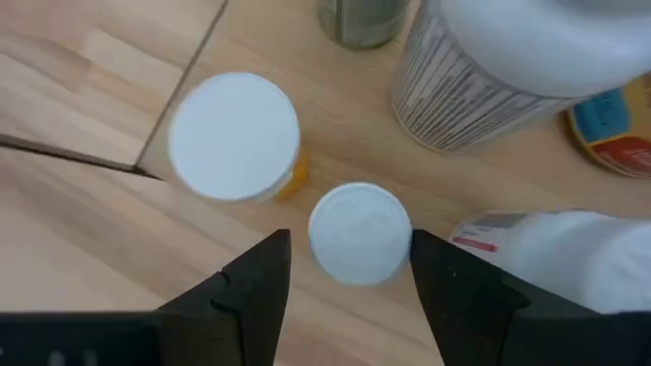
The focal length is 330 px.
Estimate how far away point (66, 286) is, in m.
0.222
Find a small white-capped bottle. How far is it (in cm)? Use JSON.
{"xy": [358, 233], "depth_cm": 10.3}
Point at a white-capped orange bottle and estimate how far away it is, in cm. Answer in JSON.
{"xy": [234, 136], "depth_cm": 10.9}
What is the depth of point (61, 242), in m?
0.226
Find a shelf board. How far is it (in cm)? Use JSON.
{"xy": [336, 112], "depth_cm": 18.0}
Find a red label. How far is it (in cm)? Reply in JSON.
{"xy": [476, 244], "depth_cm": 13.0}
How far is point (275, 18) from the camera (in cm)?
18.9
